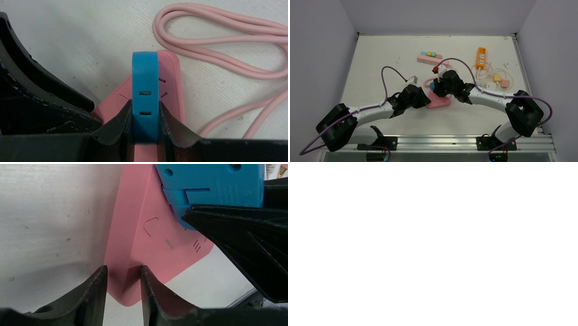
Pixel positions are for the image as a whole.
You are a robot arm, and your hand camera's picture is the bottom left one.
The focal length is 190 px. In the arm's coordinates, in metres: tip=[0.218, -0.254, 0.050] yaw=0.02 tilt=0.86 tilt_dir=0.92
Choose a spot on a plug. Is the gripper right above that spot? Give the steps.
Plug: pixel (210, 164)
Going straight down, the gripper lands at: (124, 267)
Offset right in the image ≈ 0.013 m
Offset up in the image ≈ 0.071 m
Image right, in the arm's axes = (cos(yaw), sin(yaw)) = (cos(0.02), sin(0.02)) = (1.000, 0.020)
Image up, in the arm's axes = (-sin(yaw), cos(yaw)) = (-0.020, 1.000)
Move = offset right × image right + offset up × image up = 0.013 × (1.000, 0.020) + 0.071 × (-0.020, 1.000) = (0.012, 0.071) m
Goal = tip + move = (0.218, -0.254) + (0.012, 0.071) = (0.230, -0.183) m
Length of the move = √(0.012² + 0.071²) = 0.072 m
Lined up (within 0.02 m)? 0.072 ≥ 0.02, so no
